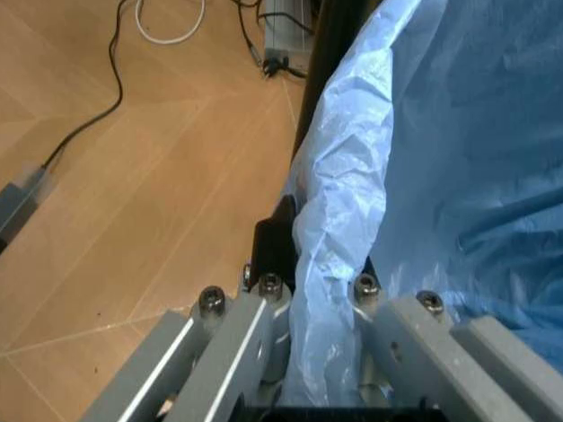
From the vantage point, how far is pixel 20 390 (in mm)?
470

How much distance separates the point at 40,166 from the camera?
0.614 m

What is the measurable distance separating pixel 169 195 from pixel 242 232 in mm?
174

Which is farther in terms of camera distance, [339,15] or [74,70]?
[74,70]

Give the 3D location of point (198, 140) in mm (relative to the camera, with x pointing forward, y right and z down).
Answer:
(696, -196, -126)

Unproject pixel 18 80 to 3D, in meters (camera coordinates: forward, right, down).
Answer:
(0.705, -0.641, -0.238)

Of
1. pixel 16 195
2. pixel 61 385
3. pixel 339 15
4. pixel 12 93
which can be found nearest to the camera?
pixel 339 15

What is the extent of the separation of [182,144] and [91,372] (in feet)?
1.282

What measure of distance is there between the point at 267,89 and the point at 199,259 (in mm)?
392

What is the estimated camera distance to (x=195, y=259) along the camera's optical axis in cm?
58.7

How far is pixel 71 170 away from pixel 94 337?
29.1cm

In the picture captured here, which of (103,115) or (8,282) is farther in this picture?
(103,115)

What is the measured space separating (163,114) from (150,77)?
104 millimetres

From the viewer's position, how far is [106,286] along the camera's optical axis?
21.54 inches

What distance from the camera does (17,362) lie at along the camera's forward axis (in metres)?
0.484

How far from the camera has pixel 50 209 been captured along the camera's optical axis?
1.940 feet

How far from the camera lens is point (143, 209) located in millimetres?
615

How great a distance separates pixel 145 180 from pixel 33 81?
368mm

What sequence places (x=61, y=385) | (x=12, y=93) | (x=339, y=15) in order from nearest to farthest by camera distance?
(x=339, y=15) < (x=61, y=385) < (x=12, y=93)

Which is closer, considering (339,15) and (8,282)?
(339,15)

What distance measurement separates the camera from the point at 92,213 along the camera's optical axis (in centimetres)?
59.8

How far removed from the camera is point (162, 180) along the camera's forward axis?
25.43 inches

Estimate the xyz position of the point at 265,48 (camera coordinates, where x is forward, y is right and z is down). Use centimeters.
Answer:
(78.9, -4.3, -32.8)
